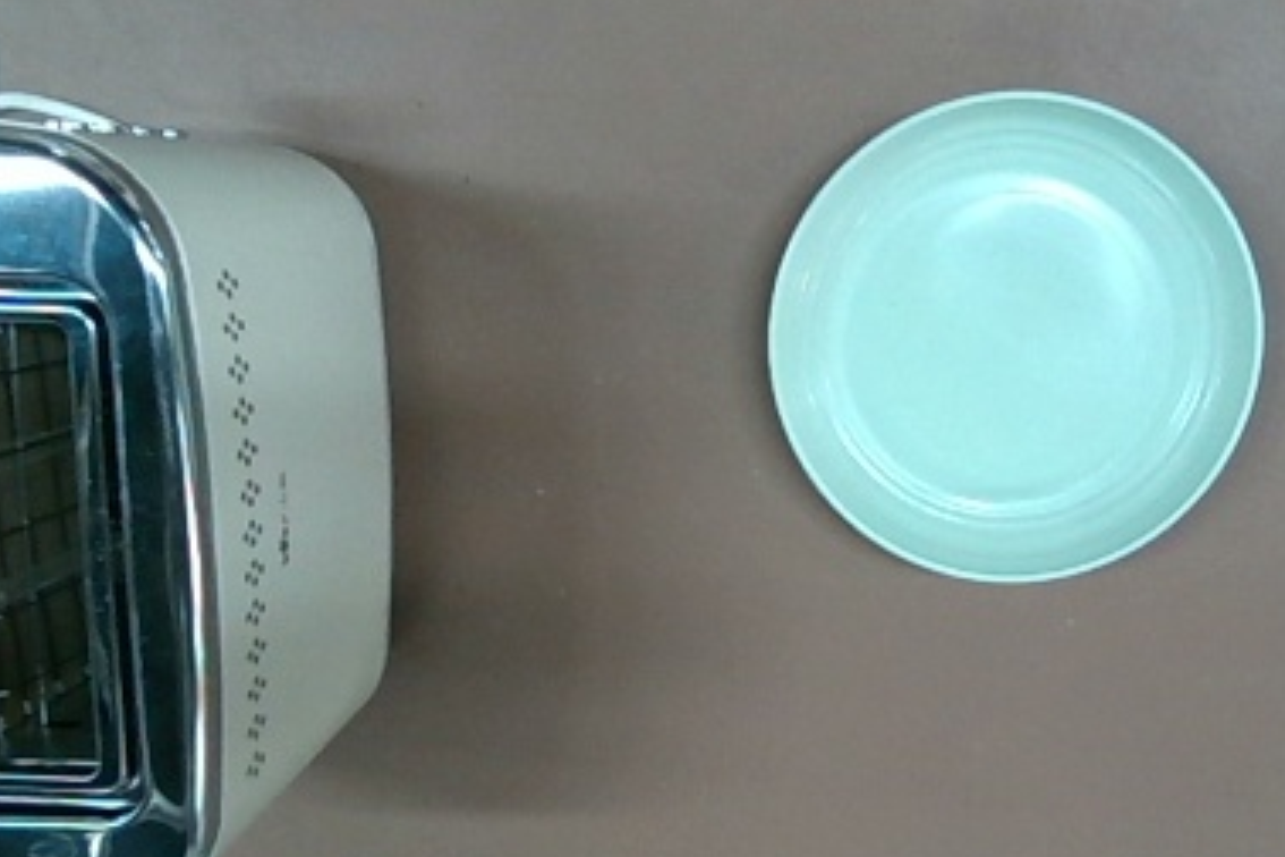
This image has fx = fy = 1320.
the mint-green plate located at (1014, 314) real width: 20.0 cm
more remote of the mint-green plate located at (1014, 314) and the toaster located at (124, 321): The mint-green plate
